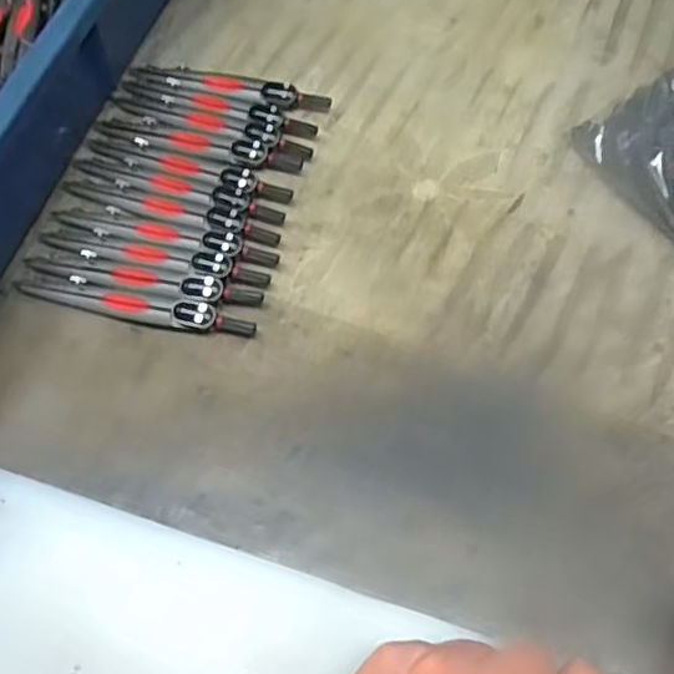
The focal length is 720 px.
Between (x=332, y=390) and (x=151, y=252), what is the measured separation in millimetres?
125

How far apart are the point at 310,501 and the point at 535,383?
127mm

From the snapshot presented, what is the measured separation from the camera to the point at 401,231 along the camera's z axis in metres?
0.406

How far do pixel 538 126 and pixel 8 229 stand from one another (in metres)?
0.310

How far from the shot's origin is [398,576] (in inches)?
12.27

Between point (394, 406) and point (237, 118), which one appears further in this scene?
point (237, 118)

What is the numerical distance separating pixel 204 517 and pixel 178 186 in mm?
192

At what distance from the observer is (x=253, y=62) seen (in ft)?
1.550

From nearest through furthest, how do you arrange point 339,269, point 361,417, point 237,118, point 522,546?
point 522,546, point 361,417, point 339,269, point 237,118

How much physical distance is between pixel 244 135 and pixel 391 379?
0.576 feet

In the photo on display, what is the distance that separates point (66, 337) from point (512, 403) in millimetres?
229

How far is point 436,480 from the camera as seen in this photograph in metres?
0.336

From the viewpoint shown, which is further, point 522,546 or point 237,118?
point 237,118

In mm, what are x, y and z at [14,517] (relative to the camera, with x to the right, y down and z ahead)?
(-143, 80, 320)

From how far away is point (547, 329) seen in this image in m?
0.372

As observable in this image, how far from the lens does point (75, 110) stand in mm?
424

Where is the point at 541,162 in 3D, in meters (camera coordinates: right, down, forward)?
(0.122, -0.104, 0.428)

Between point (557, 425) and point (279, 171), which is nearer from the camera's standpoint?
point (557, 425)

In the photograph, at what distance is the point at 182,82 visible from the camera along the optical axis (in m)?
0.457

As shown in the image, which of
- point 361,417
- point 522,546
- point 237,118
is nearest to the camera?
point 522,546

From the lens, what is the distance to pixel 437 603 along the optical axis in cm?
30.5

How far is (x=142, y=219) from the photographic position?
1.323ft

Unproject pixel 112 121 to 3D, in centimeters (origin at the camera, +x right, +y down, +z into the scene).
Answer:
(-13.7, -13.1, 44.7)
